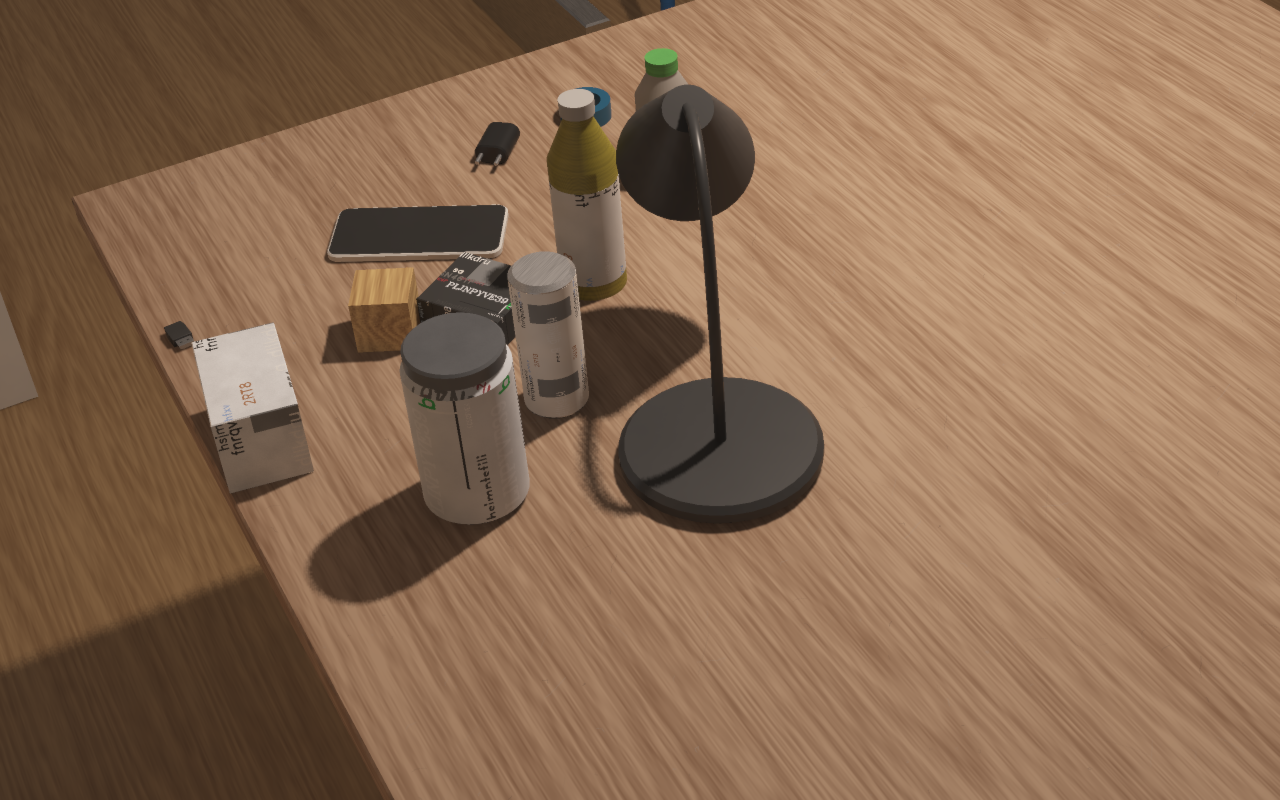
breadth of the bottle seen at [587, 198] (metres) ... 0.06
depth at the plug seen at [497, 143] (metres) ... 1.75
